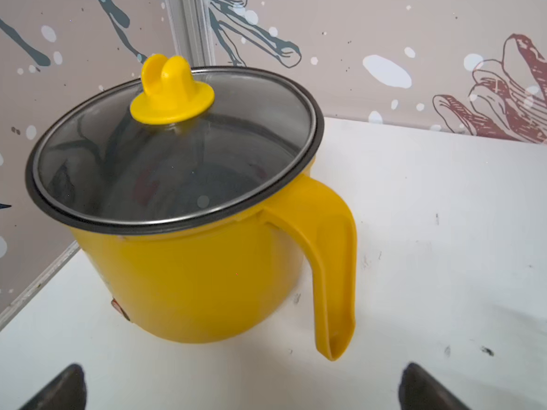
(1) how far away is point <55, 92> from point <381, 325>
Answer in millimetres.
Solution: 348 mm
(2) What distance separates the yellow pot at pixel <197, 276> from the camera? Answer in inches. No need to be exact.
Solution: 6 in
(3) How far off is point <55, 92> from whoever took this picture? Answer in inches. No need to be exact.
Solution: 11 in
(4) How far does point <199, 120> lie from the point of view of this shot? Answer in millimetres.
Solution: 166 mm
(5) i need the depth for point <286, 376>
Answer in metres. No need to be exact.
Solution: 0.20 m
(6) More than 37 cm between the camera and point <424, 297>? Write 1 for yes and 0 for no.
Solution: 0
